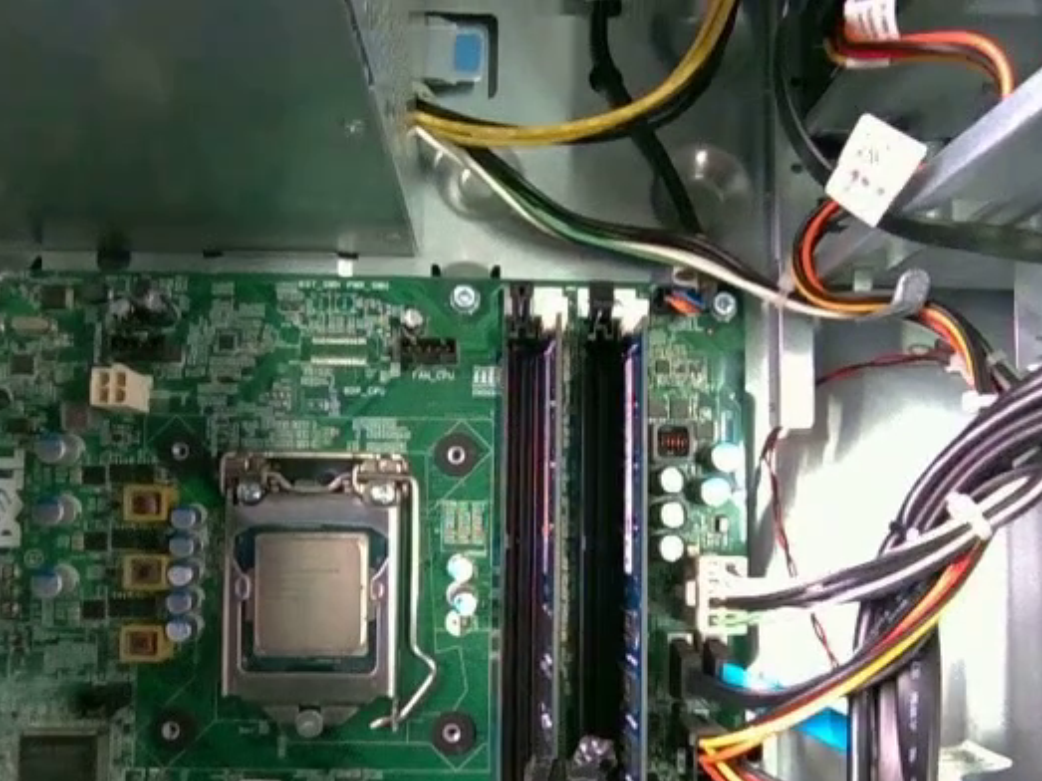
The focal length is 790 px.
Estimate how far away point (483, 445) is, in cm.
21.8
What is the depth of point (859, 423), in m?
0.24
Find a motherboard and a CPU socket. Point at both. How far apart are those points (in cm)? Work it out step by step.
Motherboard: at (244, 616), depth ~ 20.7 cm
CPU socket: at (317, 602), depth ~ 20.8 cm
Difference in the image plane ~ 2.0 cm
Depth difference = 20.8 - 20.7 = 0.1 cm
Distance = sqrt(difference in the image plane**2 + depth difference**2) = sqrt(2.0**2 + 0.1**2) = 2.0 cm
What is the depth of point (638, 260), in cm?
22.7
